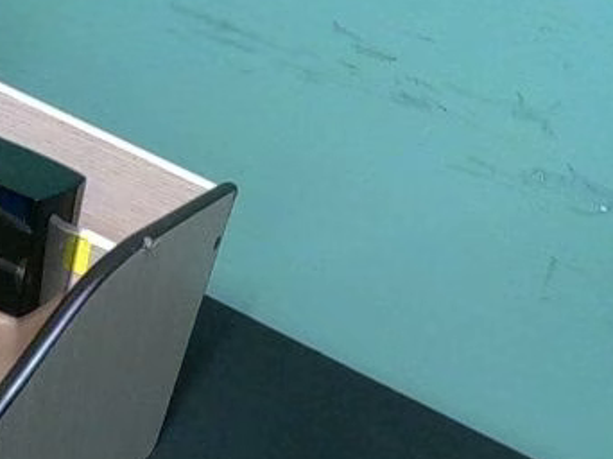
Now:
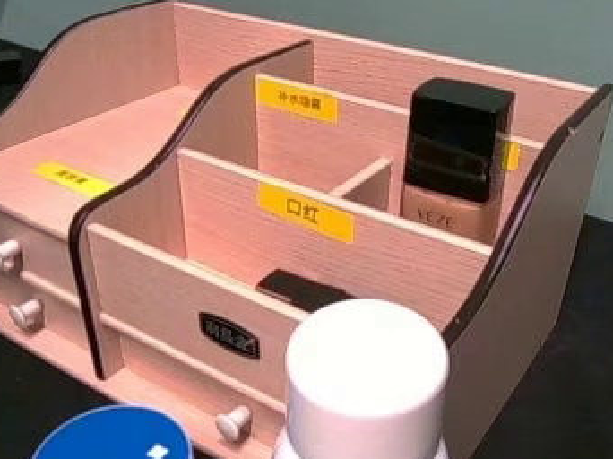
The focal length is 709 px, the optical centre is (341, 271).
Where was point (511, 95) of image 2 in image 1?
[80, 178]
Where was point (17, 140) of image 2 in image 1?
out of view
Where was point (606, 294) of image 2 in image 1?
[225, 413]
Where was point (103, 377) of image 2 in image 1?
out of view
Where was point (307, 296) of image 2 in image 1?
out of view
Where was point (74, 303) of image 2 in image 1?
out of view
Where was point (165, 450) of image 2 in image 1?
out of view
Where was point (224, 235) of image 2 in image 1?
out of view
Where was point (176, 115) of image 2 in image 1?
out of view
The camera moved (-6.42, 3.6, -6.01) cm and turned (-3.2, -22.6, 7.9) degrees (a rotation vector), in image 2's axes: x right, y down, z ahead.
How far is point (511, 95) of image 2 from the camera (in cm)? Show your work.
Match in image 1: (80, 178)
Lens distortion: small
With the camera's turn undone = (80, 178) rotated by (3.2, 22.6, -7.9) degrees = (357, 160)
Shift in x = 357 - 511 = -154 px
Pixels from centre = 357 - 341 = 16 px
Depth = (focal length * move right - pixels from centre * move ahead) / shift = (709 * (-6.42) - 16 * (-6.01)) / (-154) = (-4551.78 - (-96.16)) / (-154) = -4455.62 / (-154) = 28.9 cm
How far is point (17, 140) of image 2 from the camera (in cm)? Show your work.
Match in image 1: out of view, so can't triangulate
Depth ~ 37.8 cm
